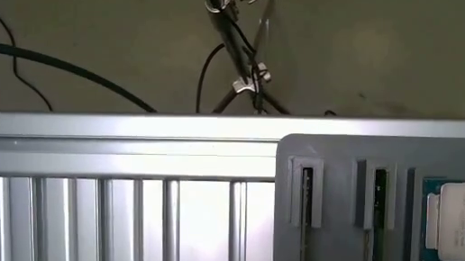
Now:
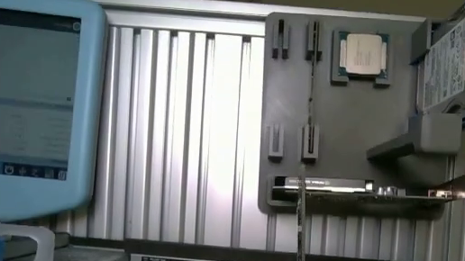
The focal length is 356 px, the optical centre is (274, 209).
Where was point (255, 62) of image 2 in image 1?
[256, 227]
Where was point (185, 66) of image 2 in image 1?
[128, 241]
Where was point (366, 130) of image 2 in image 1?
out of view
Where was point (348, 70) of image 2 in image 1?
[442, 256]
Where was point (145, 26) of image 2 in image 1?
[53, 172]
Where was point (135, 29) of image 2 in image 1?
[36, 178]
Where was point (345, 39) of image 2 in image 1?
[437, 192]
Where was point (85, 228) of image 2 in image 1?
out of view
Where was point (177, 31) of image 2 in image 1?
[110, 179]
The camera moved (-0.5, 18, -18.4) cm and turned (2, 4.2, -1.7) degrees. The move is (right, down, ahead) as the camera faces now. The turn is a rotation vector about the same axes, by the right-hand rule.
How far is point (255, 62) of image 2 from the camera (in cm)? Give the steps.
In image 1: (256, 227)
Lens distortion: small
Without the rotation = (256, 227) rotated by (-2, -4.2, 1.7) degrees = (229, 239)
Disparity in y = 239 − 62 = 177 px
Pixels from centre = 239 − 209 = 30 px
Depth = (focal length × move down − pixels from centre × move ahead) / disparity = (356 × 18 − 30 × (-18.4)) / 177 = (6408 − (-552)) / 177 = 6960 / 177 = 39.3 cm
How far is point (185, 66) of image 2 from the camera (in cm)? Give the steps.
In image 1: (128, 241)
Lens distortion: small
Without the rotation = (128, 241) rotated by (-2, -4.2, 1.7) degrees = (95, 250)
Disparity in y = 250 − 66 = 184 px
Pixels from centre = 250 − 209 = 41 px
Depth = (focal length × move down − pixels from centre × move ahead) / disparity = (356 × 18 − 41 × (-18.4)) / 184 = (6408 − (-754.4)) / 184 = 7162.4 / 184 = 38.9 cm
